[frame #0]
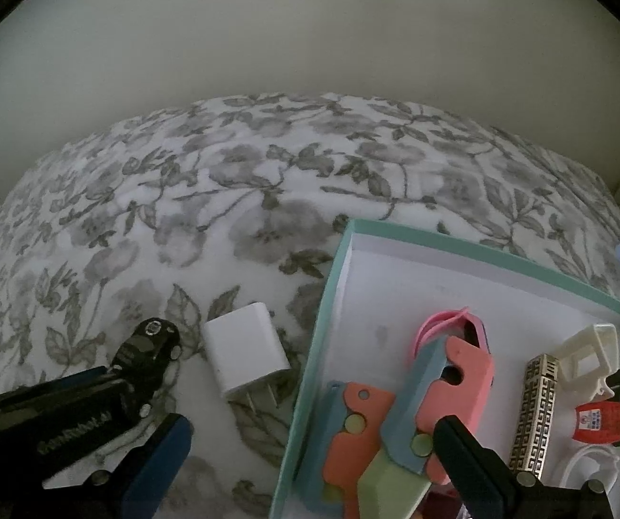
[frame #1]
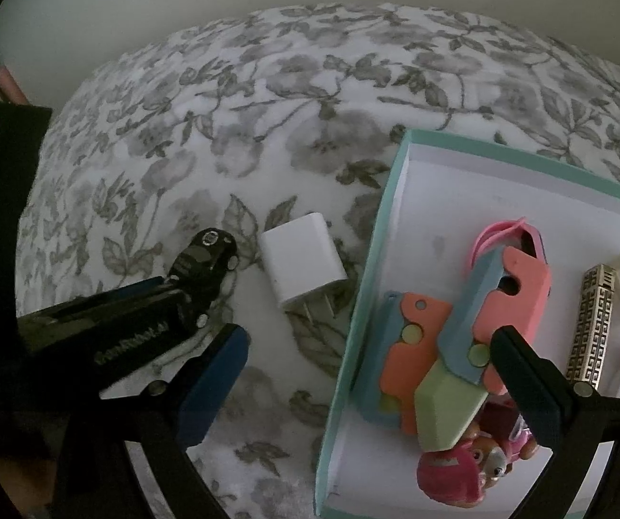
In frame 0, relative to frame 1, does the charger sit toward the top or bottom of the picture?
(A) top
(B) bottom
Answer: B
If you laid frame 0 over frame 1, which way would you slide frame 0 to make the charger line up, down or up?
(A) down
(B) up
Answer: B
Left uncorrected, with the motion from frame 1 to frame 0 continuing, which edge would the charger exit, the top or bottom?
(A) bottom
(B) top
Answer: A
